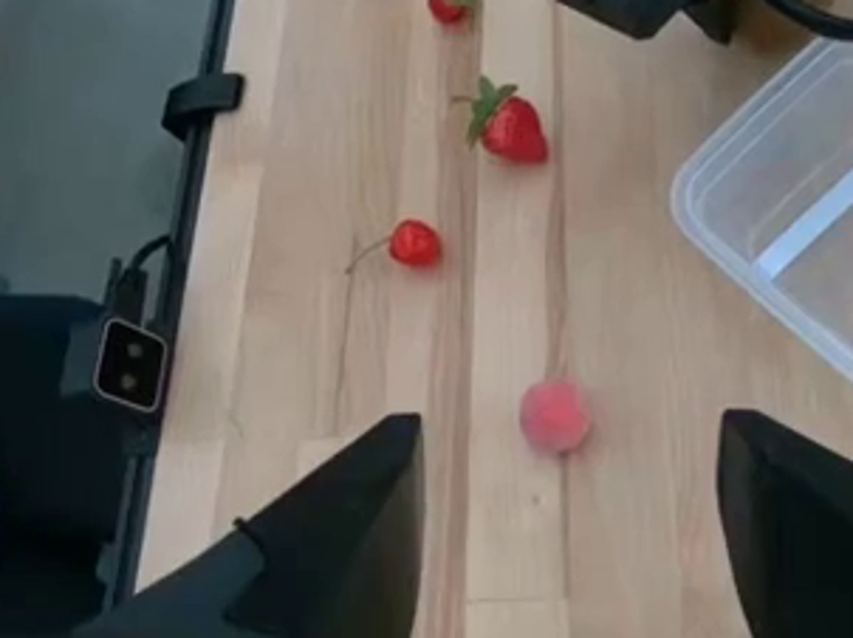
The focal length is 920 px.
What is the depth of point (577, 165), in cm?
46.3
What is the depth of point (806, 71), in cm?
37.7
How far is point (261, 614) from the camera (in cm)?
6.1
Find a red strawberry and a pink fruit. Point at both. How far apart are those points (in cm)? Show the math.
Red strawberry: at (506, 119), depth: about 45.6 cm
Pink fruit: at (555, 410), depth: about 39.4 cm
Difference in the image plane: about 13.8 cm
Depth difference = 45.6 - 39.4 = 6.2 cm
Straight-line distance = sqrt(difference in the image plane^2 + depth difference^2) = sqrt(13.8^2 + 6.2^2) = 15.1 cm
